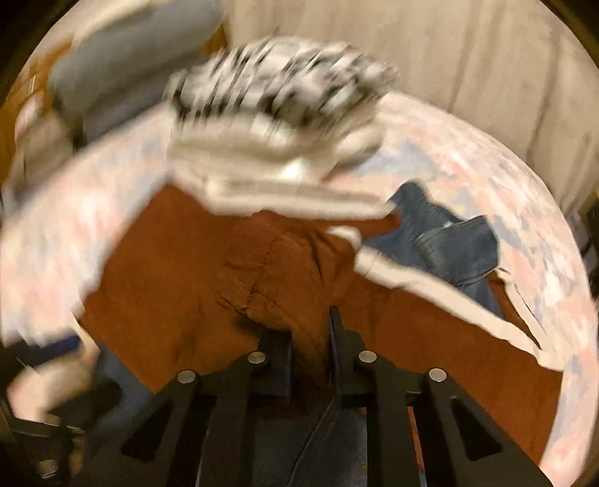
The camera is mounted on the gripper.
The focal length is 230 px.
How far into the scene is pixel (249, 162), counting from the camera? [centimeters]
27.0 cm

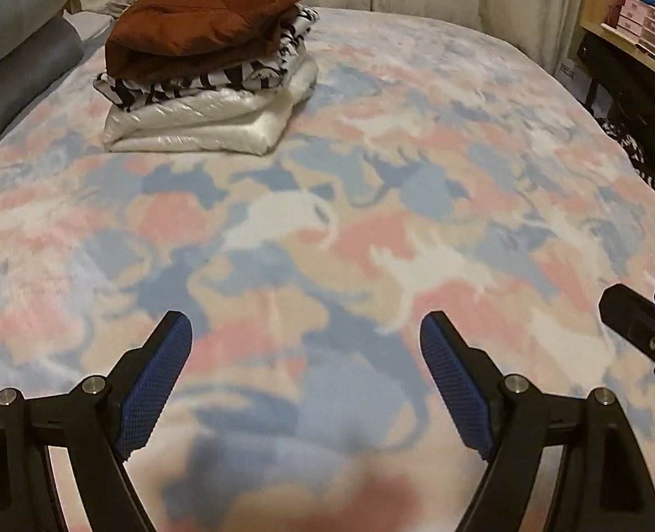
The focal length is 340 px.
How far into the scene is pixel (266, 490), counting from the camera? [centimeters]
25.0 cm

